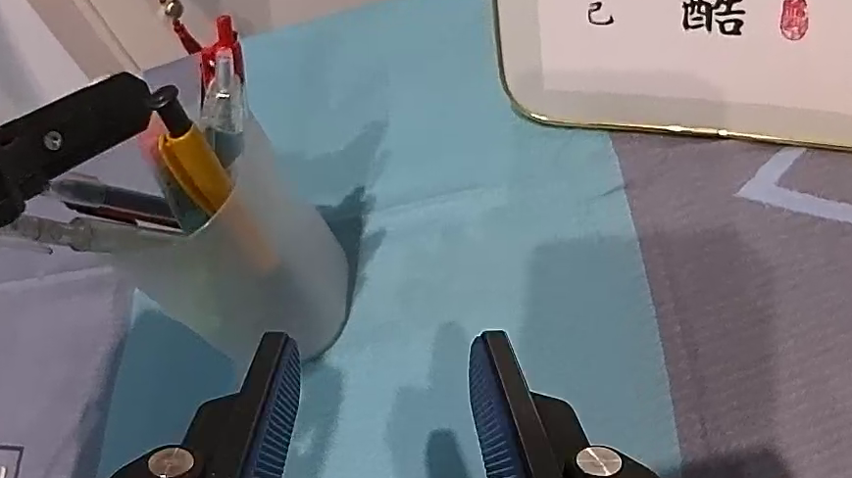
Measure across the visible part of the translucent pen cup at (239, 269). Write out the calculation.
Actual size: about 7.0 cm
Edge pixels: (175, 318), (317, 210)
Size in pixels = sqrt((317 - 175)^2 + (318 - 210)^2) = 178 px
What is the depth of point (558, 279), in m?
0.23
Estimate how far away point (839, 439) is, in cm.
15.2
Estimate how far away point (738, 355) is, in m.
0.19
